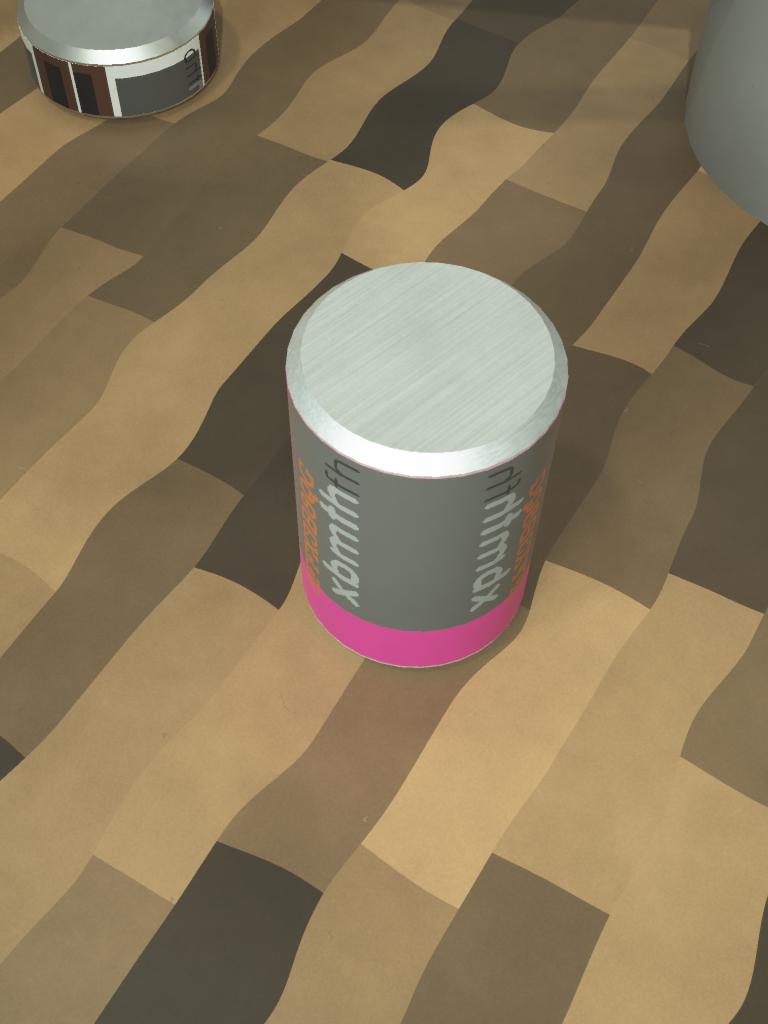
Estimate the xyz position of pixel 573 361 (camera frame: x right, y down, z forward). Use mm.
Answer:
(72, -57, 462)

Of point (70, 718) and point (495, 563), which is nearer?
point (495, 563)

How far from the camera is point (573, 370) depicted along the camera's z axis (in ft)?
1.509

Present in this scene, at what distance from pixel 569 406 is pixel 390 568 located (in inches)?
5.58

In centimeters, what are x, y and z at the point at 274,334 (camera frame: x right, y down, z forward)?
(-4.2, -6.8, 46.8)

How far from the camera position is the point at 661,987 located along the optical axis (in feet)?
1.097

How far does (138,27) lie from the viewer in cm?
51.9

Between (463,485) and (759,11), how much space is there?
0.262m

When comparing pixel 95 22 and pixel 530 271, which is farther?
pixel 95 22

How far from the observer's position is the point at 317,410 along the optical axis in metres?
0.307

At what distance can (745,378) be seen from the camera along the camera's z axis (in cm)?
45.9

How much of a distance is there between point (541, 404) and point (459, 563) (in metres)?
0.053

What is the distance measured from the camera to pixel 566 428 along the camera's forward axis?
1.457 ft

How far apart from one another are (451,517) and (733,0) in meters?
0.277

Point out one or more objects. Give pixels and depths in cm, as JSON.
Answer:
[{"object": "can", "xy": [119, 53], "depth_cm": 51.0}]

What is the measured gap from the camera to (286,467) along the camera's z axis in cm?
43.2

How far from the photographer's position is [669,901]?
0.348 m
